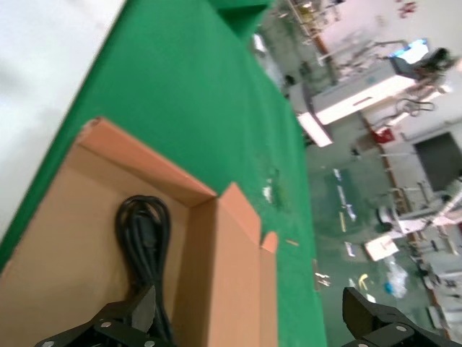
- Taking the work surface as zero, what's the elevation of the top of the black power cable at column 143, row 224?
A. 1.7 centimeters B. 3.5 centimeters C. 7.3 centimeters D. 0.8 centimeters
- B
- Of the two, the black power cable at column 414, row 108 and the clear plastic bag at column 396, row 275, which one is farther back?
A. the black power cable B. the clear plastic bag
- B
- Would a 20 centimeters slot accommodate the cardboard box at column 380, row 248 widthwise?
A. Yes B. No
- B
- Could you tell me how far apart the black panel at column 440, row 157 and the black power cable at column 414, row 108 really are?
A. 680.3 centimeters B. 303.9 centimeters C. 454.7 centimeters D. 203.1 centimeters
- C
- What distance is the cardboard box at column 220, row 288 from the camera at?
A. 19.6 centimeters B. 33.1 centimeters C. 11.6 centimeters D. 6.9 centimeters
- B
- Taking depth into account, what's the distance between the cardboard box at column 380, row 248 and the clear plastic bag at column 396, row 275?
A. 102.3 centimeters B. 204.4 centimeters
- A
